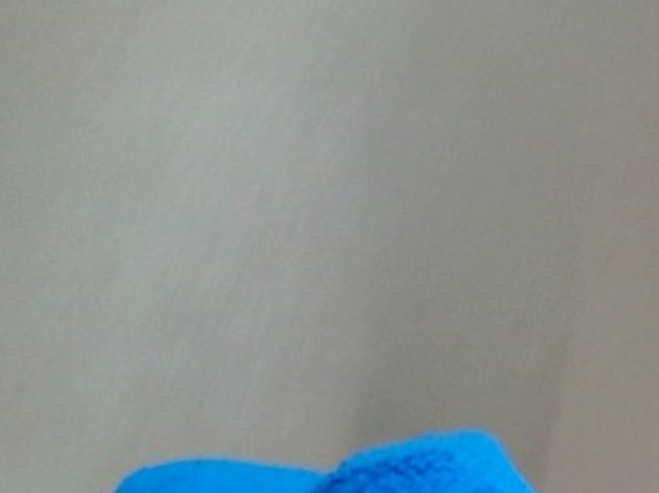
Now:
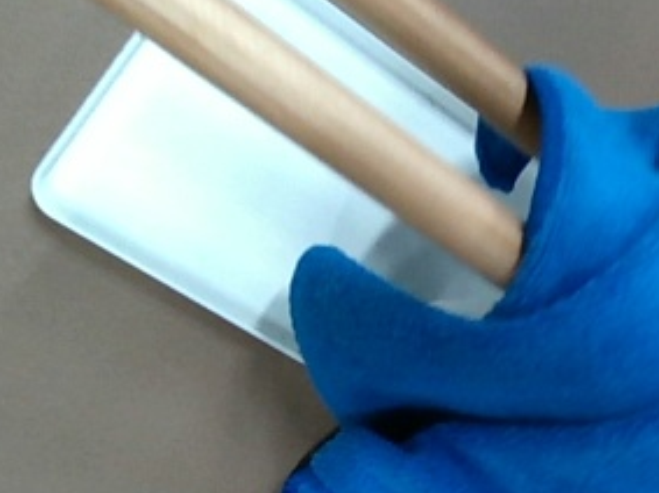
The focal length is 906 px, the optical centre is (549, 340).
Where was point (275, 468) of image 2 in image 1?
out of view
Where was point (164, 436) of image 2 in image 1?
out of view
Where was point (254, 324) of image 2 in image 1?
out of view
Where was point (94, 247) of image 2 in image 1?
out of view
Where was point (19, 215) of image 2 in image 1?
out of view
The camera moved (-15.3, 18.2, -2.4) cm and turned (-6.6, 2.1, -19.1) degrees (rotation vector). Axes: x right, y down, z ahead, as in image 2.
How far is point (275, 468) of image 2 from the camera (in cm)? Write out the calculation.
In image 1: out of view, so can't triangulate
Depth ≈ 29.5 cm
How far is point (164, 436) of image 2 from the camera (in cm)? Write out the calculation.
In image 1: out of view, so can't triangulate
Depth ≈ 28.0 cm
